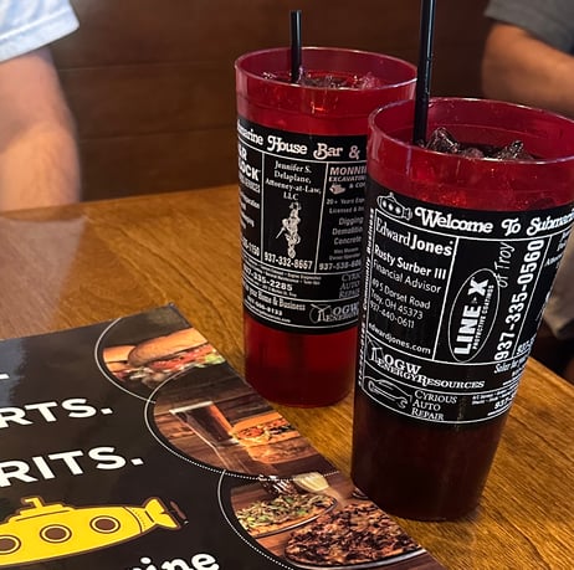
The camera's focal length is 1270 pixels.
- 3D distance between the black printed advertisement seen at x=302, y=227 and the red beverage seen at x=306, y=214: 8 millimetres
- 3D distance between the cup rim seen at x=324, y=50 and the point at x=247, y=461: 230 millimetres
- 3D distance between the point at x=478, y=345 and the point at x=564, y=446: 140 millimetres
